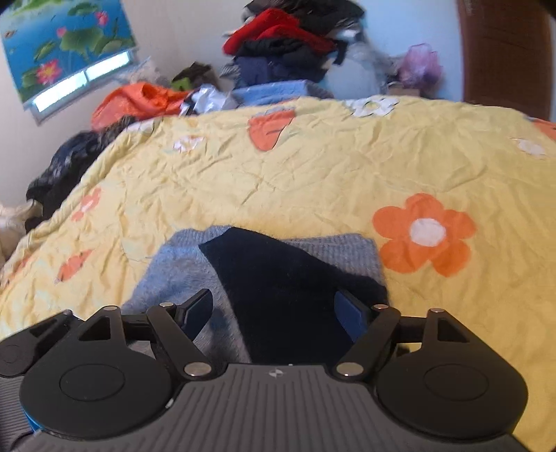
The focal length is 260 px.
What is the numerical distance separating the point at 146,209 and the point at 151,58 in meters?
2.472

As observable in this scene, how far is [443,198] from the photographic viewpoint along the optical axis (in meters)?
0.210

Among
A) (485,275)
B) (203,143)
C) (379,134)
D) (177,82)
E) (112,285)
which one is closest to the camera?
(485,275)

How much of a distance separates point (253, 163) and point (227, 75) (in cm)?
136.2

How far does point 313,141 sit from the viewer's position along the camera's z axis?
1.130ft

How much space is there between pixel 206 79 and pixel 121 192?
2.195 meters

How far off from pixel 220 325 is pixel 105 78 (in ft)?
7.954

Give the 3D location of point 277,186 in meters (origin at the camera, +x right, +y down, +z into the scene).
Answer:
(0.005, -0.053, 0.297)

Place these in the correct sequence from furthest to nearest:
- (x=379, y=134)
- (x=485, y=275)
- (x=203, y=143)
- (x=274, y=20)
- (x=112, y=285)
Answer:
1. (x=274, y=20)
2. (x=203, y=143)
3. (x=379, y=134)
4. (x=112, y=285)
5. (x=485, y=275)

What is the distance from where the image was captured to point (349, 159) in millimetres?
298

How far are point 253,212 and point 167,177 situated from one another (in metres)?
0.193

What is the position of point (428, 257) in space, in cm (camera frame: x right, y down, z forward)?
(11.8, 1.9, 17.2)

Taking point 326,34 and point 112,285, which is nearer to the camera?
point 112,285

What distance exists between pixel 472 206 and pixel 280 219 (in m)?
0.193

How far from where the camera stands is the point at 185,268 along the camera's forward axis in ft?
0.622

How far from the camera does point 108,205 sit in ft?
1.274

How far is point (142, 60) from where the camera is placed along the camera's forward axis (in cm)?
181.3

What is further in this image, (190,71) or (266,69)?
(190,71)

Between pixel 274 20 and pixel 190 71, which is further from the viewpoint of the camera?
pixel 190 71

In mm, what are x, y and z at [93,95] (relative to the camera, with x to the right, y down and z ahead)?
(-1469, -1121, 1511)

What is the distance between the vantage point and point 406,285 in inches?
6.35

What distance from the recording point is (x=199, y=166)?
1.236 feet

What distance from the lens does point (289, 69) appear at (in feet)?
4.026
